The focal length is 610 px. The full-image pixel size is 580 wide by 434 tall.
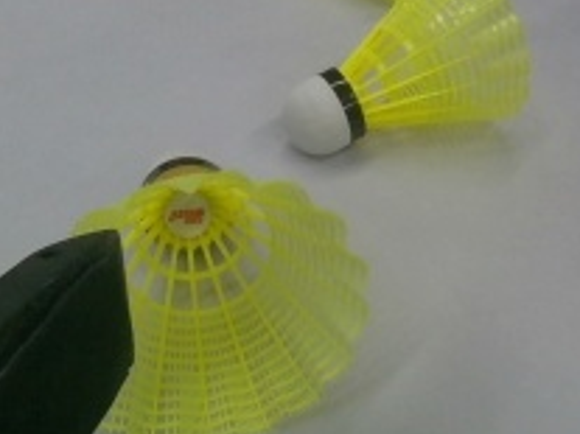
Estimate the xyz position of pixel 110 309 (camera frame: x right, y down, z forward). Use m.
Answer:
(-0.024, 0.012, 0.083)

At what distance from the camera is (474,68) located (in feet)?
0.651

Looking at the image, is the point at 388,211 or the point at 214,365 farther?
the point at 388,211

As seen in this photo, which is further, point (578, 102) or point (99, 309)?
point (578, 102)

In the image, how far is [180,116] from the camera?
23.6 centimetres

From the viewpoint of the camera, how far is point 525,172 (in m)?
0.215

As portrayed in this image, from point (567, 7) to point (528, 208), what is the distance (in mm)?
187

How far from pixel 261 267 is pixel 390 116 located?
0.079 metres

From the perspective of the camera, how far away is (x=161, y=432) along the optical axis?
13.7cm

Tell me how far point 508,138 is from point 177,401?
0.524 ft

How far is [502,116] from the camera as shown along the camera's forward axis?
218 millimetres

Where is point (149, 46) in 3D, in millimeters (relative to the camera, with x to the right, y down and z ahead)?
(-61, -76, 276)

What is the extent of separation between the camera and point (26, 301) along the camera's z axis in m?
0.071

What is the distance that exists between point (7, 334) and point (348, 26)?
0.864 feet

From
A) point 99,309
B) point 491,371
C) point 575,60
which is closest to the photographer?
point 99,309

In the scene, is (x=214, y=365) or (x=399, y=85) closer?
(x=214, y=365)

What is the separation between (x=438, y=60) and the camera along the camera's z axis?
0.654 ft

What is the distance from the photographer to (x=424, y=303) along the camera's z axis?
169 mm

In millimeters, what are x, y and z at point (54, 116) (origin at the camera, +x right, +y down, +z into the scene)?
(-86, -37, 234)

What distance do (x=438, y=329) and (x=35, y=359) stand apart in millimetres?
118

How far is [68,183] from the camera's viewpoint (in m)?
0.205

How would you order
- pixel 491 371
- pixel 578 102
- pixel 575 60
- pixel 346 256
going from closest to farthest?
pixel 346 256
pixel 491 371
pixel 578 102
pixel 575 60

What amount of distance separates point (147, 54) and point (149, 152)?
0.237 feet
